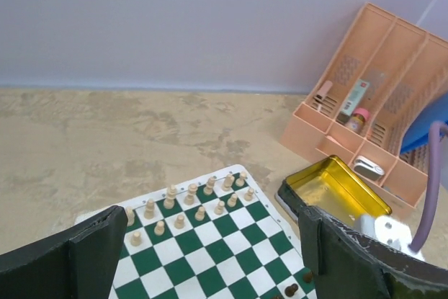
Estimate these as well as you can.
For the fingers to line up with the board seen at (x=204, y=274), the hand should shift 1.4 inches to the left.
In this image, the dark brown chess figurine seen at (x=290, y=289) sits on the gripper's right.
Looking down the gripper's axis, the fingertips are behind the board by 4.4 inches.
